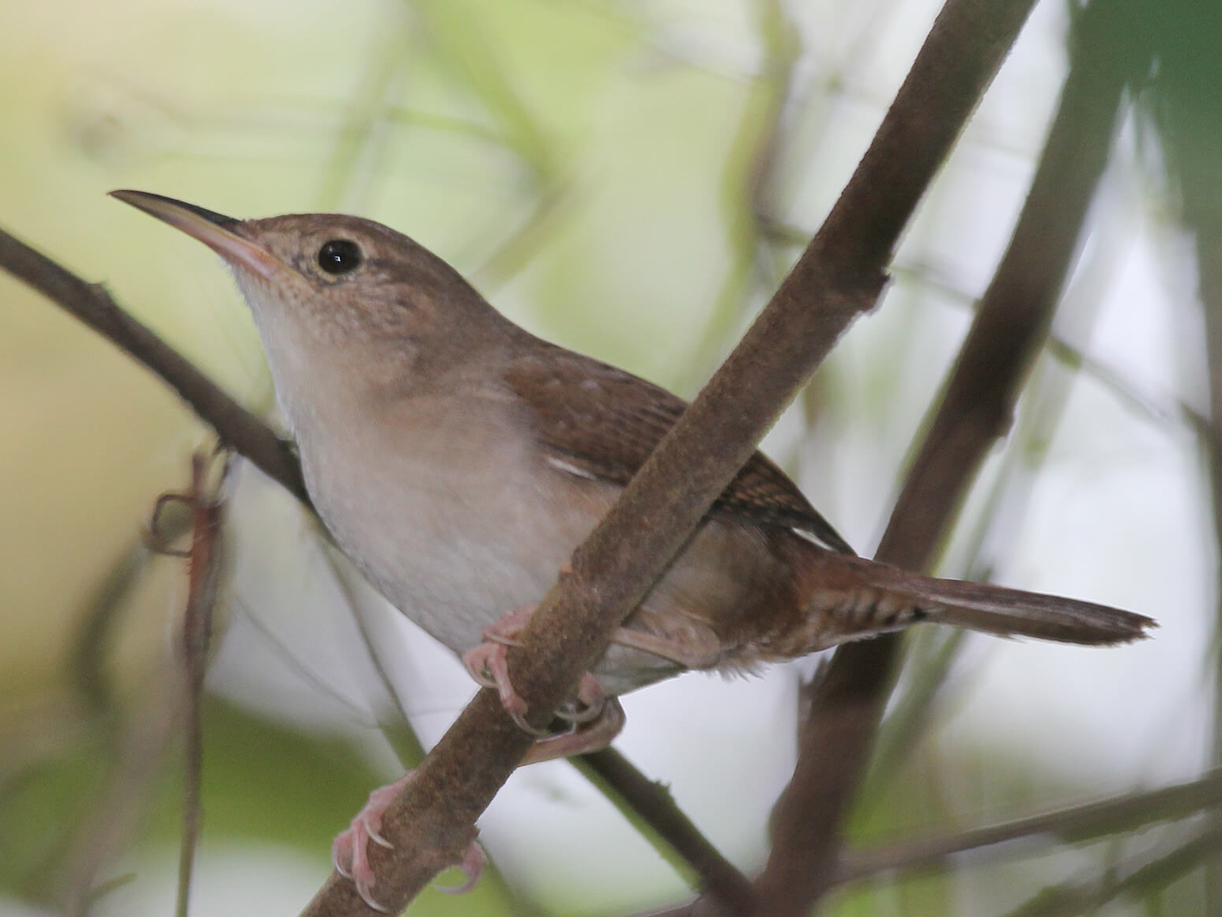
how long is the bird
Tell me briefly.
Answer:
Around 11.8 cm long.
